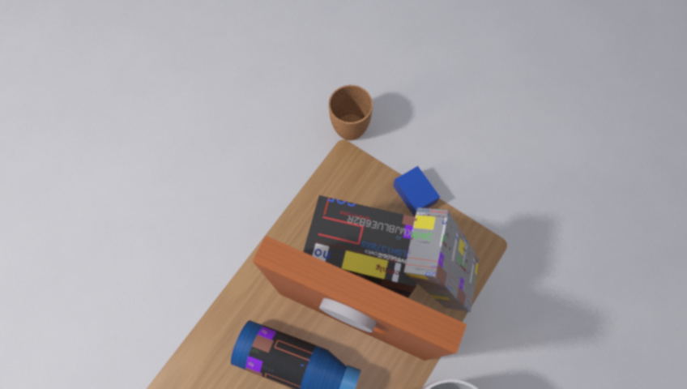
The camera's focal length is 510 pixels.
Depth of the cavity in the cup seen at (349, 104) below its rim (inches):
1.9
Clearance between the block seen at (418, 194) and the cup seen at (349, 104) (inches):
2.5
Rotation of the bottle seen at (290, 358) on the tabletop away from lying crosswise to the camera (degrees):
20
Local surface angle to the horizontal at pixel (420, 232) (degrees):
24
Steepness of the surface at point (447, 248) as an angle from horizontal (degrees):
66
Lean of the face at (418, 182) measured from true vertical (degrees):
90
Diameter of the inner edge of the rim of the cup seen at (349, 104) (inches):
1.7
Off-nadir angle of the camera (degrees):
20
